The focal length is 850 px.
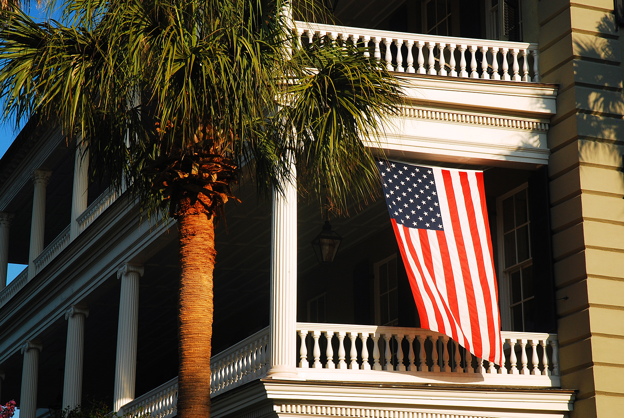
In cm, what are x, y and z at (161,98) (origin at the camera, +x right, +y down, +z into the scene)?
(-144, -105, 809)

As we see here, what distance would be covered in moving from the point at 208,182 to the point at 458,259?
13.5 ft

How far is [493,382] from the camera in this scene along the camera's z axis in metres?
11.2

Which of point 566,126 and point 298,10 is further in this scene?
point 566,126

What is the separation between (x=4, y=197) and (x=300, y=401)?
54.2 ft

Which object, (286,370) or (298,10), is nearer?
(298,10)

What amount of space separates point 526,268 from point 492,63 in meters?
3.09

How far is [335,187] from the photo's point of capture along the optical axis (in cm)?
888

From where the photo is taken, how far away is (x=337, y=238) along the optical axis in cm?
1292

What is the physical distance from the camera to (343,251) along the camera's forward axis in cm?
1834

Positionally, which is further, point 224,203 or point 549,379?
point 549,379

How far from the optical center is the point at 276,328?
35.1 ft

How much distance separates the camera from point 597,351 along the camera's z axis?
36.0 ft

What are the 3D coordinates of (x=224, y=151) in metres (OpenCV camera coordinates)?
(-0.92, -0.60, 8.94)

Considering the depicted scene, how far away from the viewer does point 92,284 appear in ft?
58.0

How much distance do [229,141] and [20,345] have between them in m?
14.6

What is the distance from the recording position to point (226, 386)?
1217cm

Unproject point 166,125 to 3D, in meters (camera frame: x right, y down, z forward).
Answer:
(-1.48, -0.85, 8.63)

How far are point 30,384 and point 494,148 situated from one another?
13039 mm

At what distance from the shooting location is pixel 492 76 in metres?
13.2

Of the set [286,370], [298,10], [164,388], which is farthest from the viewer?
[164,388]

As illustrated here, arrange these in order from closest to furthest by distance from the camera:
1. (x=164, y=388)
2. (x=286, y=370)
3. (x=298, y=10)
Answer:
(x=298, y=10) < (x=286, y=370) < (x=164, y=388)

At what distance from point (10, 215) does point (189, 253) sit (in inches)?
675
